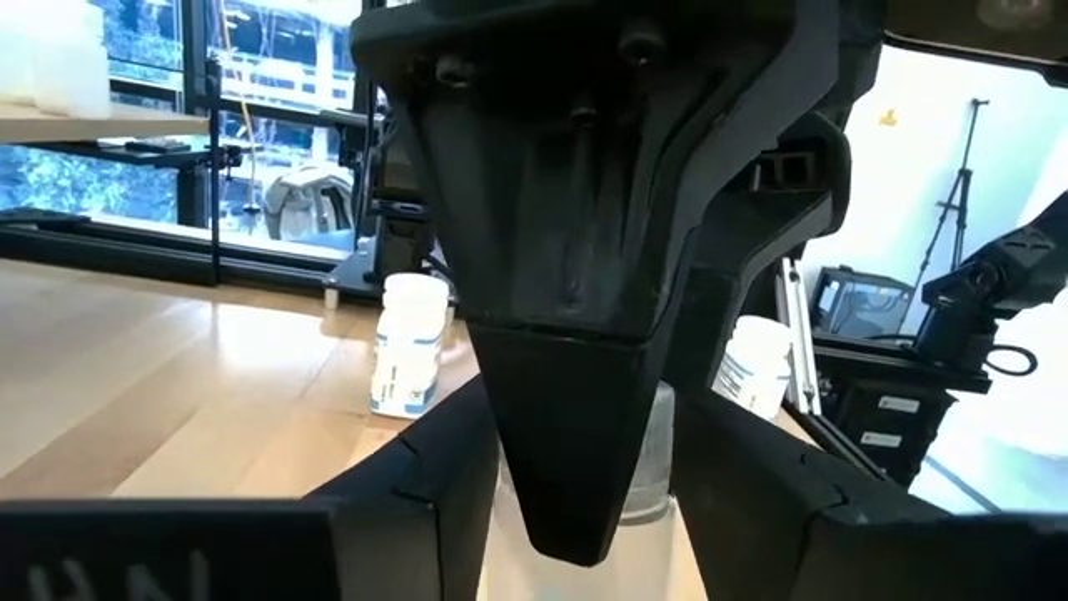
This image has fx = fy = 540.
The true length of the bottle at (x=413, y=318), not its pixel size, is 9.0 cm.
The width across the bottle at (x=413, y=318) works out to 3.8 cm.
